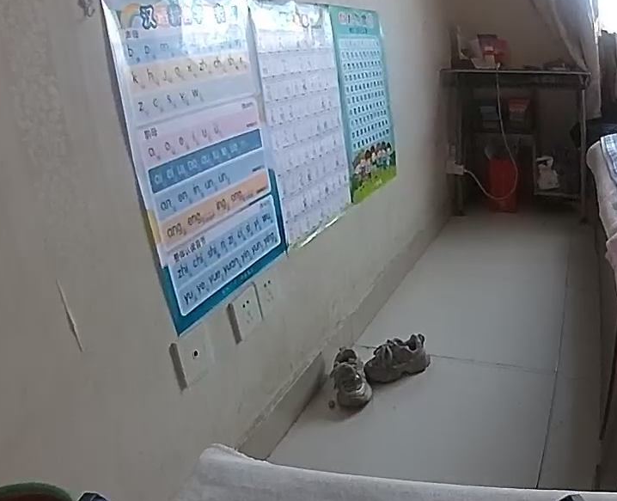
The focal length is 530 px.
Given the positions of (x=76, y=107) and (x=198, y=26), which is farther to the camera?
(x=198, y=26)

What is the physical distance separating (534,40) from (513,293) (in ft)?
5.13

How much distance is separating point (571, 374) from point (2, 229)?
1.30 metres

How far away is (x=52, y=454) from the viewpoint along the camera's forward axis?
64.2 centimetres

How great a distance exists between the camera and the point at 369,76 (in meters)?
1.61

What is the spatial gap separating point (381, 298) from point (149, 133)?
3.604 feet

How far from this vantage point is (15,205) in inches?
23.94

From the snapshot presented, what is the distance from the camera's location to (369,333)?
1.58 m

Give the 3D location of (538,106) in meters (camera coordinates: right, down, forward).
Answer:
(1.179, -0.805, 2.534)

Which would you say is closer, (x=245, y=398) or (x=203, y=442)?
(x=203, y=442)

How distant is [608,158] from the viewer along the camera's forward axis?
160.0 centimetres

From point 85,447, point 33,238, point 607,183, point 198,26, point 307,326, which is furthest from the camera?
point 607,183

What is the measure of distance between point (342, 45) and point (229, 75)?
554 millimetres

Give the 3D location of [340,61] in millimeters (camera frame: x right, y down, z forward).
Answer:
(85, -539, 1429)

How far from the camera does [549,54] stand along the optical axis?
244.7 centimetres

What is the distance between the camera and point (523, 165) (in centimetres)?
252.8

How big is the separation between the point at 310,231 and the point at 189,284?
0.46 metres

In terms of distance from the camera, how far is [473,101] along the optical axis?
8.567ft

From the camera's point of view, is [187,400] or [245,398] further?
[245,398]

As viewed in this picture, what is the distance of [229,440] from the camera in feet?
3.35

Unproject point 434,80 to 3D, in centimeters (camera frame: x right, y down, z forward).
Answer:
(55.6, -79.4, 228.7)

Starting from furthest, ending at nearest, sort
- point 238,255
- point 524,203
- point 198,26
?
1. point 524,203
2. point 238,255
3. point 198,26

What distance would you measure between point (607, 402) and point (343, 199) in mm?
870
